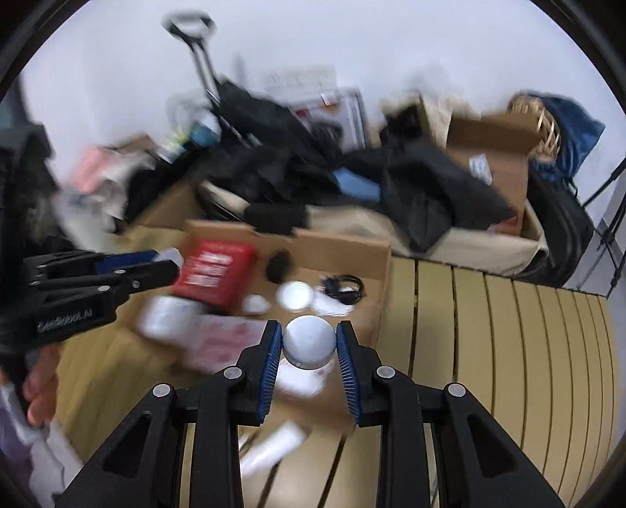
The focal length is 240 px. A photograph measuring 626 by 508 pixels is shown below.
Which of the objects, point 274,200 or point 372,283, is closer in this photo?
point 372,283

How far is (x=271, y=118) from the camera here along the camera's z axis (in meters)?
0.552

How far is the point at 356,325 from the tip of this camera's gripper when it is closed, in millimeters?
166

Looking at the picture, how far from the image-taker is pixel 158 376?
0.261m

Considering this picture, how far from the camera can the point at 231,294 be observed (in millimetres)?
303

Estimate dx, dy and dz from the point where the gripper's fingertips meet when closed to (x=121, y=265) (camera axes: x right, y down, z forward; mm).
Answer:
(-146, -36, 15)

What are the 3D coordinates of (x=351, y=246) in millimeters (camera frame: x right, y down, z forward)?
(50, -22, 290)

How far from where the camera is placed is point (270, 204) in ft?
1.545

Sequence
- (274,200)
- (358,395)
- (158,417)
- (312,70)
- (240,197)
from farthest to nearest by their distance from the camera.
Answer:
1. (312,70)
2. (240,197)
3. (274,200)
4. (358,395)
5. (158,417)

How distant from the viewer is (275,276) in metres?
0.328

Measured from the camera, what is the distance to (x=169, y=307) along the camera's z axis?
0.280 meters

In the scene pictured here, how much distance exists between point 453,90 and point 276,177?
606 mm

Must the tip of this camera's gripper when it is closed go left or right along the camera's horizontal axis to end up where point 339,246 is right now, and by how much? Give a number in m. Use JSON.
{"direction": "right", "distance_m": 0.035}

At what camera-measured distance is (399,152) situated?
0.310m

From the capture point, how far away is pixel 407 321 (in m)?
0.278

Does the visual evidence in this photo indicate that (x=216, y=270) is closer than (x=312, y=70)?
Yes

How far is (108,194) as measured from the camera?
48.3cm

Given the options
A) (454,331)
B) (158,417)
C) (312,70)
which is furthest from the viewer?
(312,70)

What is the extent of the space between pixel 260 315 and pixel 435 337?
0.225m

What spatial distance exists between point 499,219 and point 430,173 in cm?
12.8

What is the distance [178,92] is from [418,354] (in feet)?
3.845

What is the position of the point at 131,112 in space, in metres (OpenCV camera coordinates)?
(-0.934, -0.796, 0.801)

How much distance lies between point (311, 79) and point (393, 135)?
0.352 meters

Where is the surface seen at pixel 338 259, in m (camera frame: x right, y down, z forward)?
(0.037, -0.007, 0.311)

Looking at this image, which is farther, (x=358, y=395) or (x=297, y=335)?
(x=297, y=335)

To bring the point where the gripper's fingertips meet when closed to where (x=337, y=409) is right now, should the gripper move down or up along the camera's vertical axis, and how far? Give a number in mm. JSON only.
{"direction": "down", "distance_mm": 116}

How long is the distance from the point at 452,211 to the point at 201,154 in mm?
691
